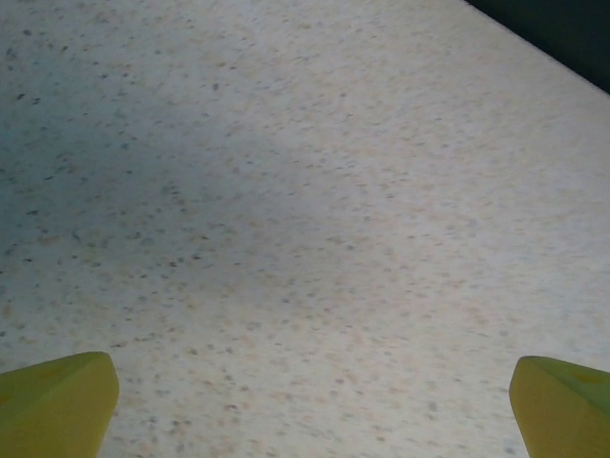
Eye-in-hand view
[request] Tell me how far into the scene point <250, 268> sits, measured from the camera.
[reply] It's about 8.5 inches away.
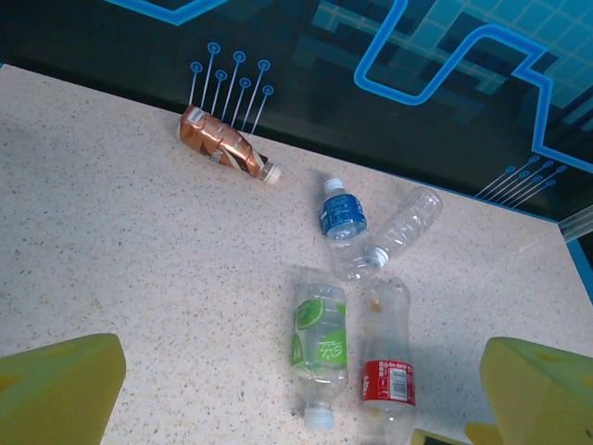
[request] Tell me how far into the scene point <60, 283> sits, measured from the camera.
[reply] It's about 15.7 inches away.
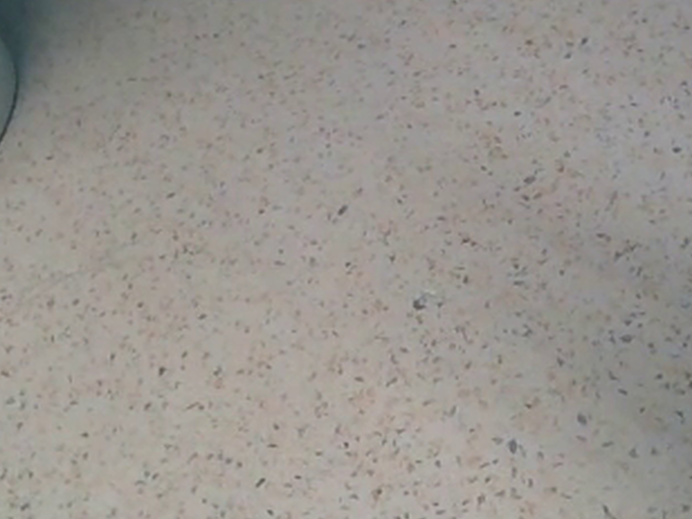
[request] Tell me how far into the scene point <454, 10> sits, measured from the camera.
[reply] It's about 17.7 inches away.
